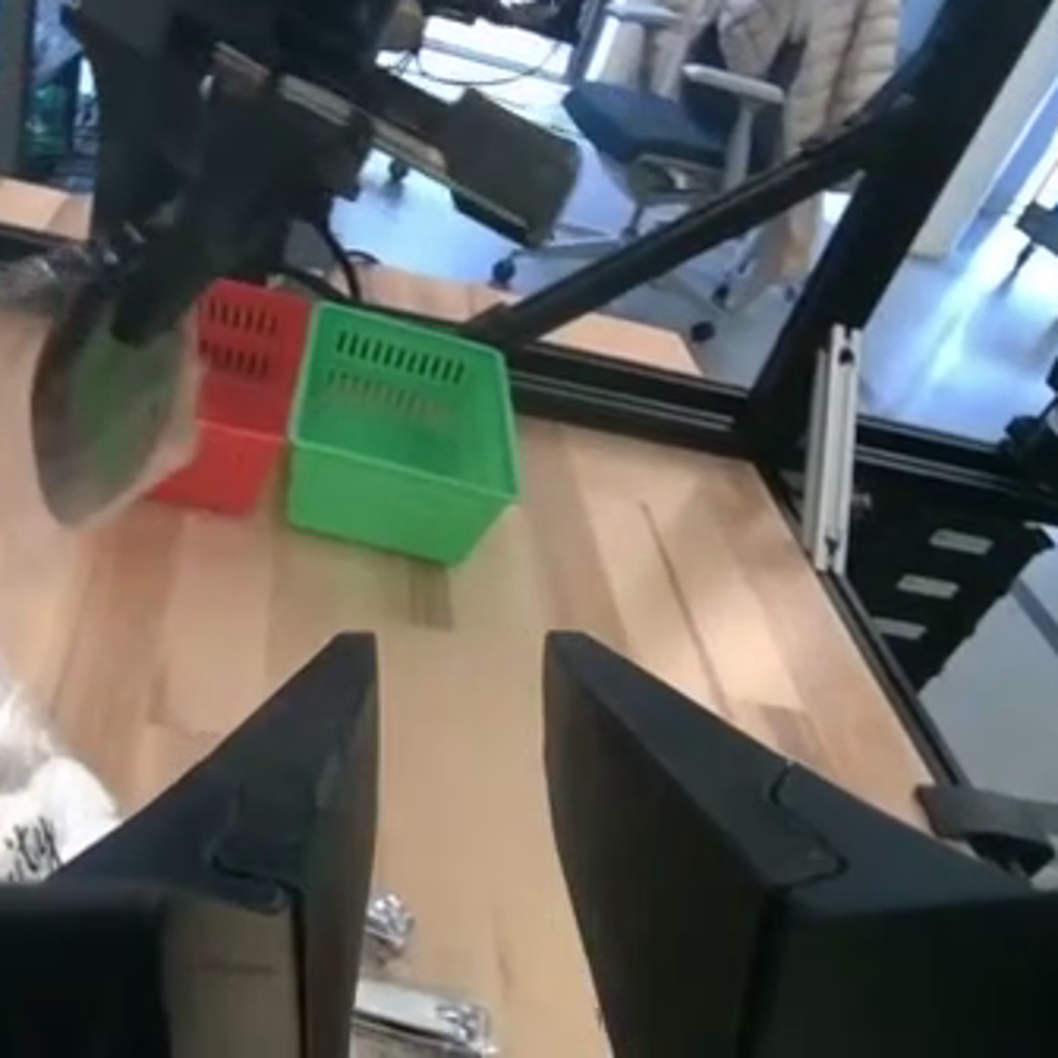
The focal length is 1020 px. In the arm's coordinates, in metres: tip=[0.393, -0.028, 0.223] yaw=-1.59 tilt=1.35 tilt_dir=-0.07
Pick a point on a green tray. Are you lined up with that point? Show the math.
Green tray: at (357, 495)
Spot straight below the gripper: below the image
Offset right in the image ≈ 0.020 m
Offset up in the image ≈ 0.325 m
Image right, in the arm's axes = (cos(yaw), sin(yaw)) = (cos(-1.59), sin(-1.59)) = (-0.019, -1.000)
Image up, in the arm's axes = (-sin(yaw), cos(yaw)) = (1.000, -0.019)
Move = offset right × image right + offset up × image up = 0.020 × (-0.019, -1.000) + 0.325 × (1.000, -0.019) = (0.325, -0.026) m
Goal = tip + move = (0.393, -0.028) + (0.325, -0.026) = (0.718, -0.054) m
Length of the move = √(0.325² + (-0.026)²) = 0.326 m
Lined up (within 0.02 m)? 0.326 ≥ 0.02, so no
